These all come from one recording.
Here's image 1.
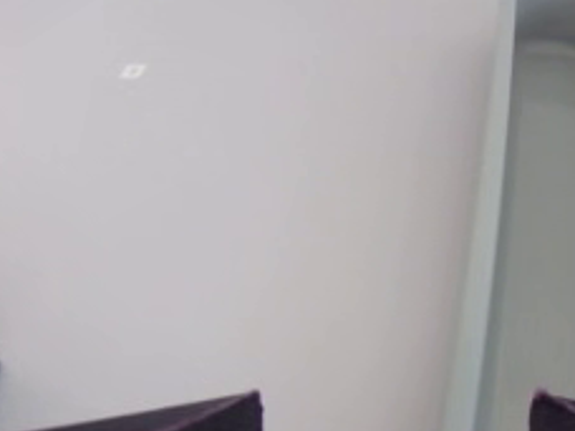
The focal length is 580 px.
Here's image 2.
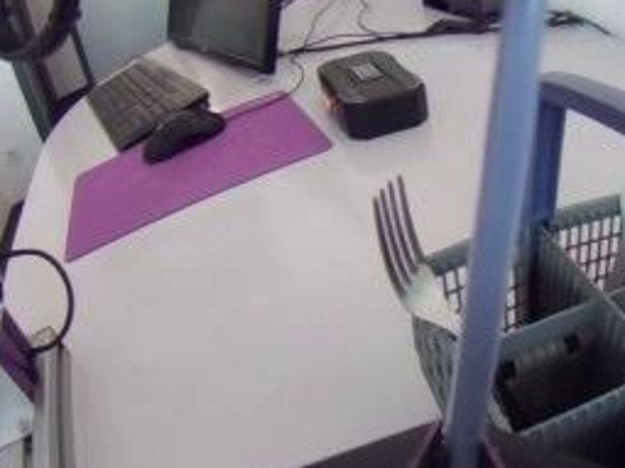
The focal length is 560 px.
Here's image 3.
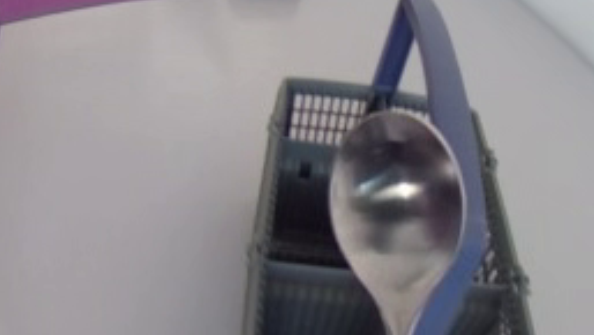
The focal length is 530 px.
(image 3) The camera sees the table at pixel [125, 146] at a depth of 487 millimetres.
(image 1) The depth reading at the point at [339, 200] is 301 millimetres.
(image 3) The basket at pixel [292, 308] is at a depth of 293 millimetres.
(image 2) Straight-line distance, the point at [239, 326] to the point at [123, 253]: 215 millimetres.
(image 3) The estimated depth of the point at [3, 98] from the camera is 525 millimetres.
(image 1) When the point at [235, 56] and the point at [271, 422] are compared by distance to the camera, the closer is the point at [271, 422].
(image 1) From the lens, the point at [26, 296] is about 303 millimetres away.
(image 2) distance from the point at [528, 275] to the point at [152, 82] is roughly 921 millimetres
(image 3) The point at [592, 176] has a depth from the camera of 545 millimetres.
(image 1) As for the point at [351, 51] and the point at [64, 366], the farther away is the point at [351, 51].
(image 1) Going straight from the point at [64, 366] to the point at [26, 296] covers 57 millimetres.
